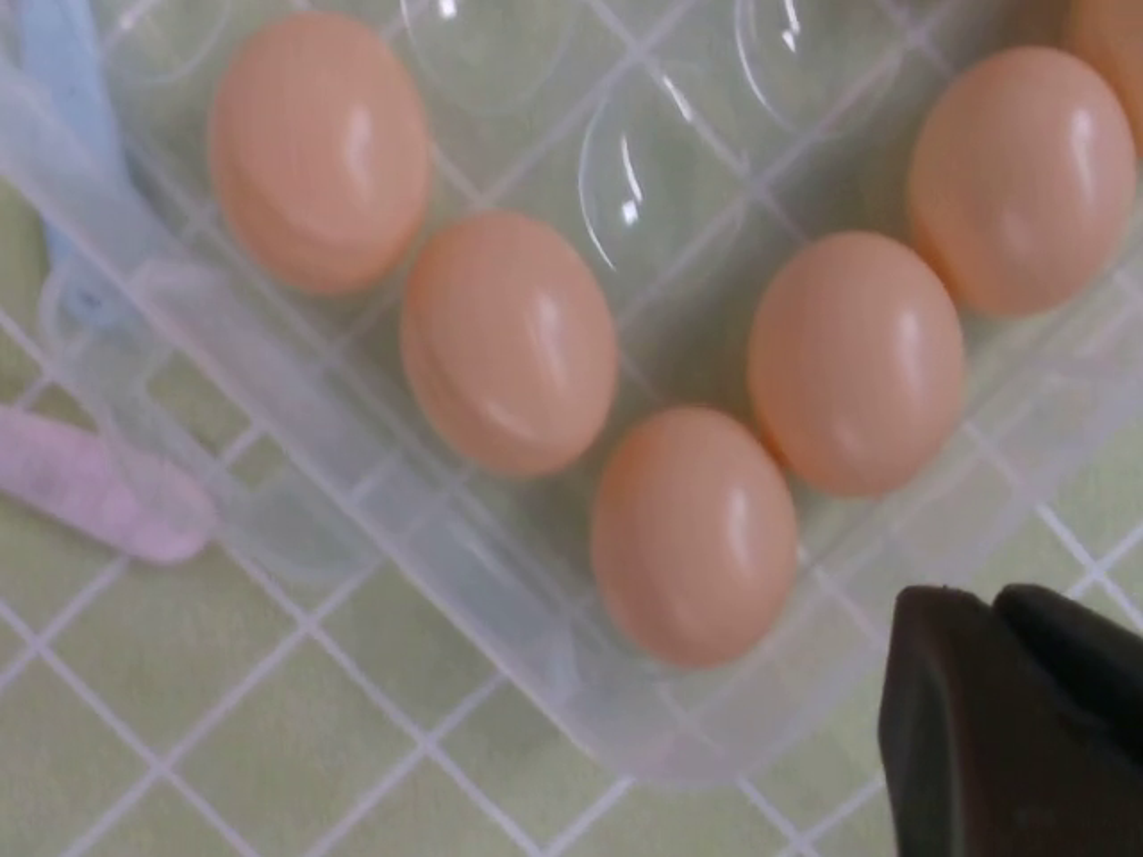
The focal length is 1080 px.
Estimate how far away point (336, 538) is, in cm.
27.5
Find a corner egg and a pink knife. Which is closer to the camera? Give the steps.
Corner egg: pixel (693, 534), depth ~ 22.2 cm
Pink knife: pixel (106, 491), depth ~ 27.1 cm
Compare the depths: 22.2 < 27.1
Closer: corner egg
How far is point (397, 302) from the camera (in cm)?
26.5
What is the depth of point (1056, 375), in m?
0.265
